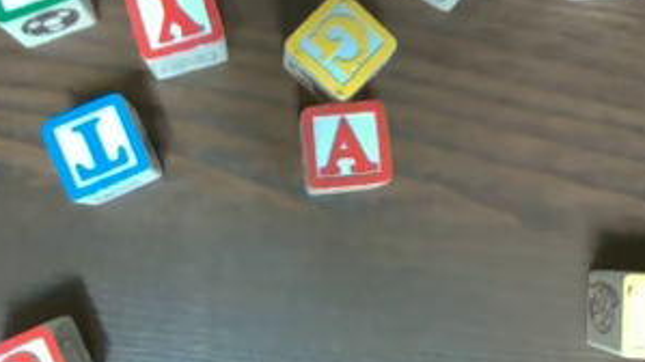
| the yellow block at (341, 46) width (real) | 3.2 cm |
| the yellow block at (341, 46) depth (from camera) | 25.2 cm |
